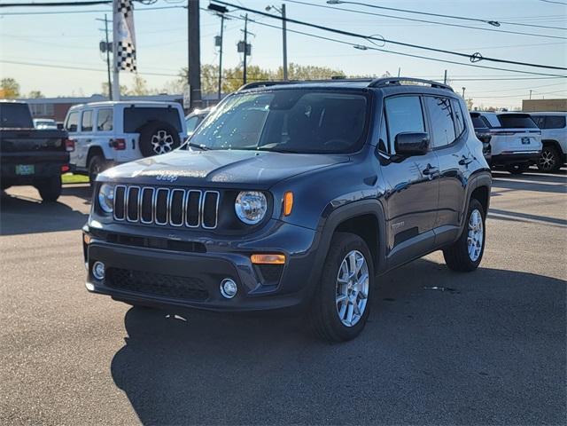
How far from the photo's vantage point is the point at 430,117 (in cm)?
617

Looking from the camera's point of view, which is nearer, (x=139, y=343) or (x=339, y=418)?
(x=339, y=418)

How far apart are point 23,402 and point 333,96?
3.37 meters

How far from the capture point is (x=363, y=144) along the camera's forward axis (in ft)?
16.6

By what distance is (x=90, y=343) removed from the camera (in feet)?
15.2

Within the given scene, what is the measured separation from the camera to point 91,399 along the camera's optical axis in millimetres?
3723

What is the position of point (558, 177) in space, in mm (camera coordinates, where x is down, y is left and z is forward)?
(-1067, -8385, 19578)

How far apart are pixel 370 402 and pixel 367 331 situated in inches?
50.4

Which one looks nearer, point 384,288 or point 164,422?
point 164,422

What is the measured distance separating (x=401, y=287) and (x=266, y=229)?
268 centimetres

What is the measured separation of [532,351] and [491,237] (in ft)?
15.8

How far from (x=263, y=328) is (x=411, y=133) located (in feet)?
6.43

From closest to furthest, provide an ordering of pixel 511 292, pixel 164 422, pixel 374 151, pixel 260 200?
1. pixel 164 422
2. pixel 260 200
3. pixel 374 151
4. pixel 511 292

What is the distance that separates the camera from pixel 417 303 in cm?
575

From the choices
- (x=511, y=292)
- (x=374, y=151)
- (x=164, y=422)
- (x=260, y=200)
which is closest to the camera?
(x=164, y=422)

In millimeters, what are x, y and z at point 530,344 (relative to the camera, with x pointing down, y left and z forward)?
(971, -1820, 4738)

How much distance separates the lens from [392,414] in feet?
11.7

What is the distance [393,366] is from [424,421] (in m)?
0.76

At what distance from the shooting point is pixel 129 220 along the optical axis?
4.47 meters

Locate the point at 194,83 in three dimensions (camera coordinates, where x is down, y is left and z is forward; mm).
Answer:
(-3901, 2694, 19438)

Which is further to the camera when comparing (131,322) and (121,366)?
(131,322)

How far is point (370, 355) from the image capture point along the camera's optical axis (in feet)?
14.6

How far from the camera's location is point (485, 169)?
716 centimetres
